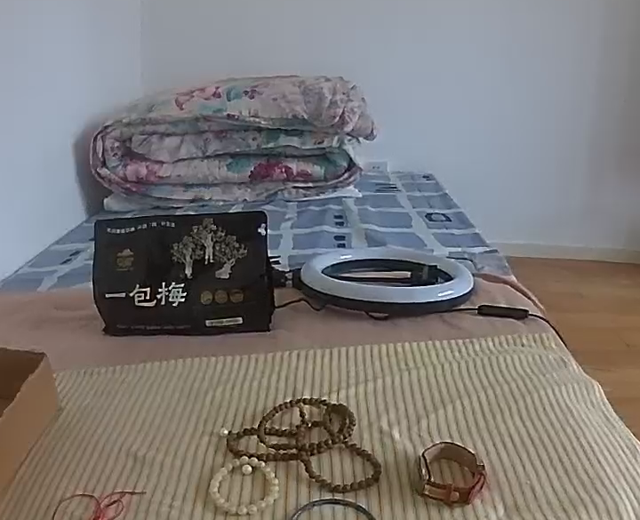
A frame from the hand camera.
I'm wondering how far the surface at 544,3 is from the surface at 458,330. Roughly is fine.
approx. 153 centimetres

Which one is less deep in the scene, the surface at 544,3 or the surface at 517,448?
the surface at 517,448

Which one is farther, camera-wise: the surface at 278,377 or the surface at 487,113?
the surface at 487,113

